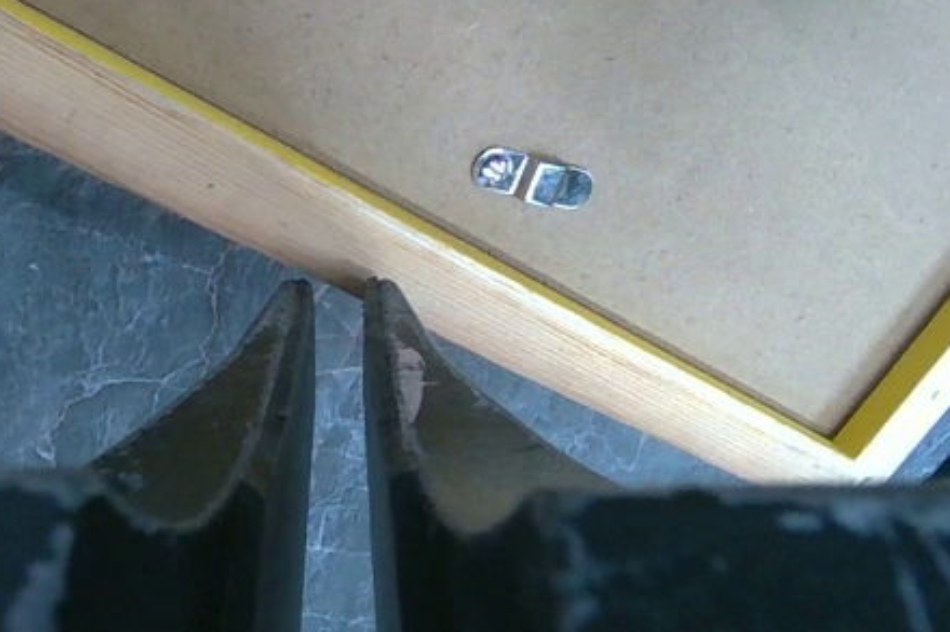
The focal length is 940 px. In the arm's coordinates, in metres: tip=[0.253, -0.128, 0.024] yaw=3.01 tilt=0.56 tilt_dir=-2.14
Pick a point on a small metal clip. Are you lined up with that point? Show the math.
Small metal clip: at (545, 182)
Going straight down, the gripper lands at: (321, 275)
Offset right in the picture ≈ 0.040 m
Offset up in the picture ≈ 0.012 m
Picture right, in the arm's axes = (cos(yaw), sin(yaw)) = (cos(3.01), sin(3.01)) = (-0.991, 0.131)
Picture up, in the arm's axes = (-sin(yaw), cos(yaw)) = (-0.131, -0.991)
Move = offset right * picture right + offset up * picture up = 0.040 * (-0.991, 0.131) + 0.012 * (-0.131, -0.991) = (-0.041, -0.007) m
Target = tip + move = (0.253, -0.128) + (-0.041, -0.007) = (0.212, -0.135) m
Distance to move = sqrt((-0.041)^2 + (-0.007)^2) = 0.042 m
Lined up (within 0.02 m)? 0.042 >= 0.02, so no
